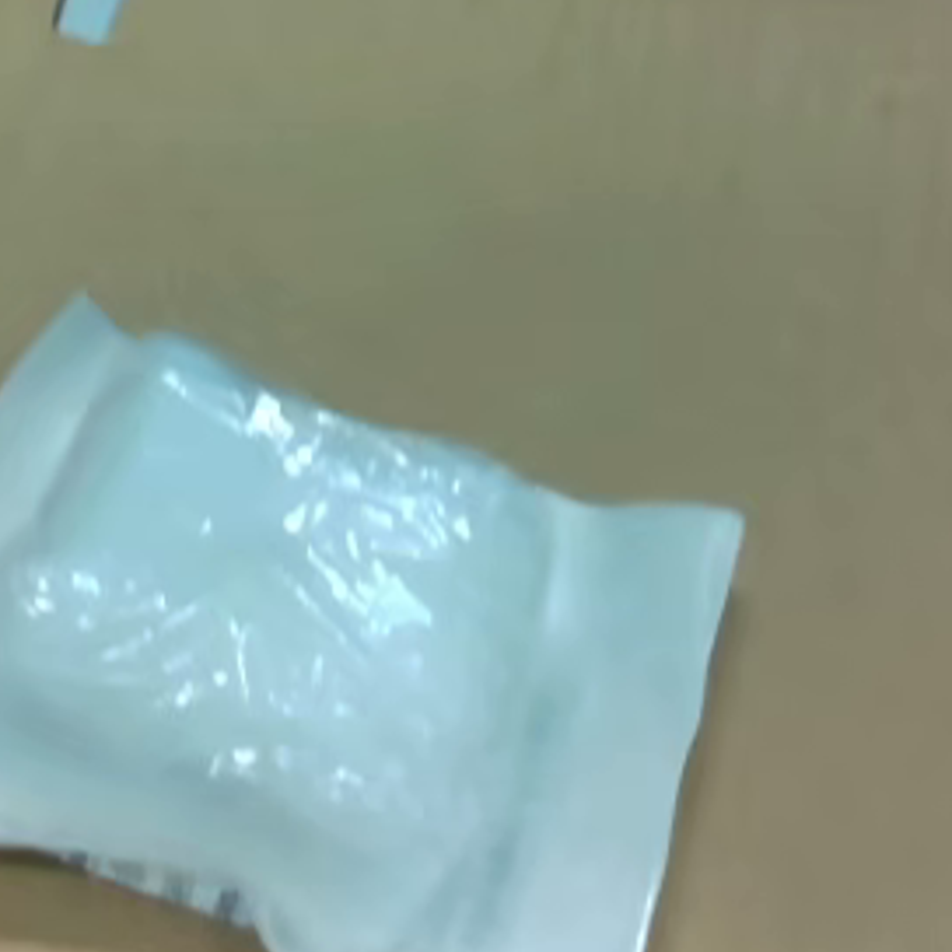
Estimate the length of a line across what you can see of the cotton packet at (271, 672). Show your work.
Actual size ≈ 4.9 cm
Edges: (196, 905), (352, 422)
Apparent size = √((352 - 196)² + (905 - 422)²) = 508 px
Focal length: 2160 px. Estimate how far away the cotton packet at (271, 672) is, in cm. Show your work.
Distance from the camera = focal length × actual size / apparent size = 2160 × 4.9 / 508 = 20.8 cm
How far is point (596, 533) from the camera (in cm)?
24.1
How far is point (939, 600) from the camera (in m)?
0.245
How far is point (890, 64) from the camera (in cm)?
29.4
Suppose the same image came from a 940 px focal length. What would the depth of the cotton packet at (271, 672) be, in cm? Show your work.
Distance from the camera = focal length × actual size / apparent size = 940 × 4.9 / 508 = 9.1 cm
